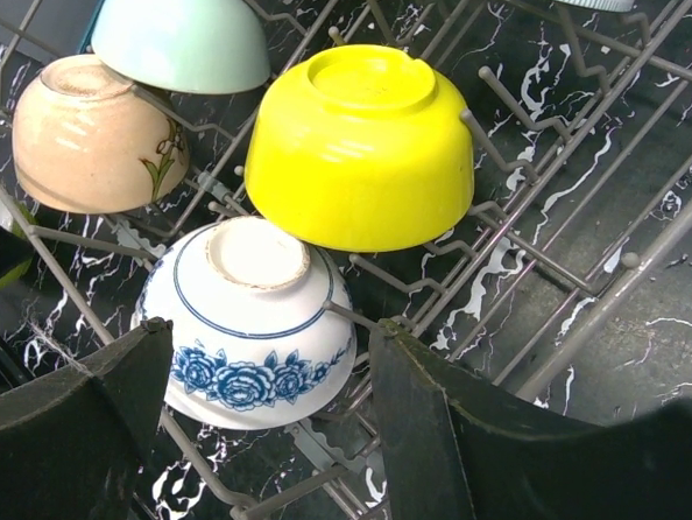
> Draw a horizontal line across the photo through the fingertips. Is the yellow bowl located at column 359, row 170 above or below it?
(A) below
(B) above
B
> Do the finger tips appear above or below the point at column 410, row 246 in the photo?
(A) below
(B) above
A
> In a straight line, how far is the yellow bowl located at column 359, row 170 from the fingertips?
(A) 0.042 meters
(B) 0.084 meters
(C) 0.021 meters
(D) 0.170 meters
B
